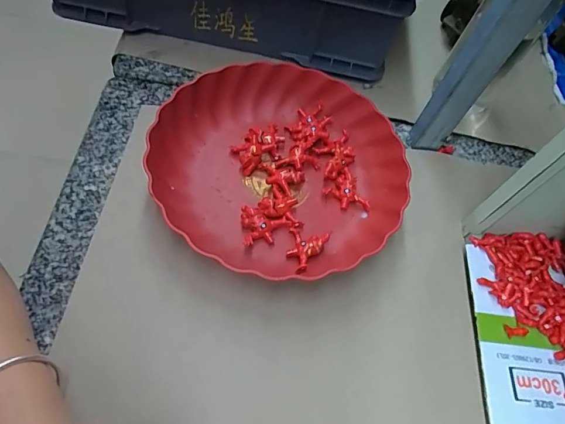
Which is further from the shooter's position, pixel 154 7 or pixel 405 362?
pixel 154 7

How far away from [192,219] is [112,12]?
29.4 centimetres

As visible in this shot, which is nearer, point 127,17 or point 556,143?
point 556,143

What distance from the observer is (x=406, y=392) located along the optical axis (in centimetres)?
33.8

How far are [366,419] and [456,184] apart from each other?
0.910 feet

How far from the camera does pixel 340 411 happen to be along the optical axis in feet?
1.083

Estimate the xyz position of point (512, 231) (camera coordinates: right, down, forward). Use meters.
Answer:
(0.230, 0.019, 0.408)

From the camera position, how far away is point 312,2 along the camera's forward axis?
1.465 feet

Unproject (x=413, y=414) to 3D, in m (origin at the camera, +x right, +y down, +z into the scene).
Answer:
(0.105, 0.163, 0.327)

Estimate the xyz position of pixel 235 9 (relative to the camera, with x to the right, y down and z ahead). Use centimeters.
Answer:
(-5.5, -23.7, 47.8)

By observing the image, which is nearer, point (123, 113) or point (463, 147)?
point (123, 113)

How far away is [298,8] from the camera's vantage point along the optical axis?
1.511ft

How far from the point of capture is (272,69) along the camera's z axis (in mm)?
462

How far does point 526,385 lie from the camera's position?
346 mm

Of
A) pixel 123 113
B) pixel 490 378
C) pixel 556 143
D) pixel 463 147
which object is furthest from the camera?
pixel 463 147

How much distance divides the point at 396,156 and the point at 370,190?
4.4 centimetres

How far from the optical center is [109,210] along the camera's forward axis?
38.7 centimetres

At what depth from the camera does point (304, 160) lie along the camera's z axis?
443 millimetres

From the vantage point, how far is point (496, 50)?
0.361m

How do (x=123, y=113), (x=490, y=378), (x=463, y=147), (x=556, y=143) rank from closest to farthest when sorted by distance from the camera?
(x=556, y=143), (x=490, y=378), (x=123, y=113), (x=463, y=147)

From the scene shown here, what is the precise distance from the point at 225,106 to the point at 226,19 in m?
0.119

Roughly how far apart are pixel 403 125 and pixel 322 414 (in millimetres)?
346

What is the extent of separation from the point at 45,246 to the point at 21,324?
0.303 ft
